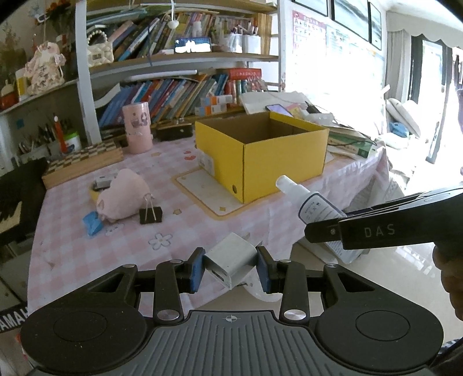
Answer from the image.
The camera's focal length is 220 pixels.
(1) Dragging a cursor across the photo from the left edge to the right edge, which would it pass first, the black binder clip or the white plug adapter?
A. the black binder clip B. the white plug adapter
Solution: A
(2) If a report wrongly lists one of the white plug adapter or the pink plush toy as the smaller, which one does it list?
A. the white plug adapter B. the pink plush toy
Solution: B
(3) If a tool sweeps the black binder clip leftward in the camera image, does the black binder clip get closer to the white plug adapter?
A. no B. yes
Solution: A
(4) If someone assumed the white plug adapter was exactly as large as the pink plush toy, would they overestimate or underestimate the size of the white plug adapter?
A. underestimate B. overestimate
Solution: B
(5) For which would a laser rangefinder at the camera measure a longer light flight time: the white plug adapter or the pink cup?
A. the white plug adapter B. the pink cup
Solution: B
